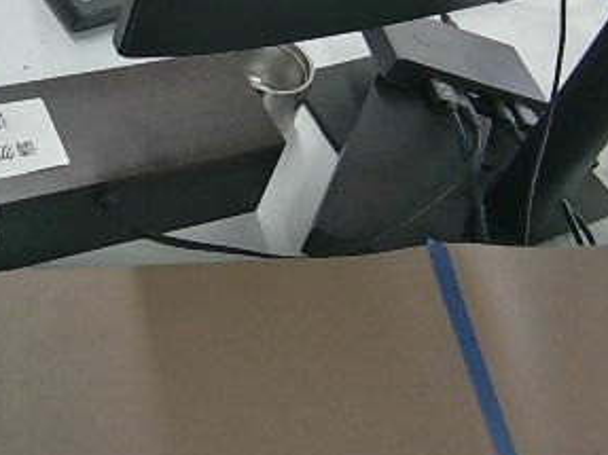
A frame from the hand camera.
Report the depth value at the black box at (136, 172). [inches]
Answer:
The black box at (136, 172) sits about 20.7 inches away.
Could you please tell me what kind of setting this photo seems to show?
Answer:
A cluttered desk or workbench
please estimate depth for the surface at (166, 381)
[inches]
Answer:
Estimated at 16.6 inches.
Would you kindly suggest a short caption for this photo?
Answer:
Electronics and cables behind a brown panel
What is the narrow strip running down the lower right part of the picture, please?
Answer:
A strip of blue tape
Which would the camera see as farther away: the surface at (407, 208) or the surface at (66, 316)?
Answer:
The surface at (407, 208).
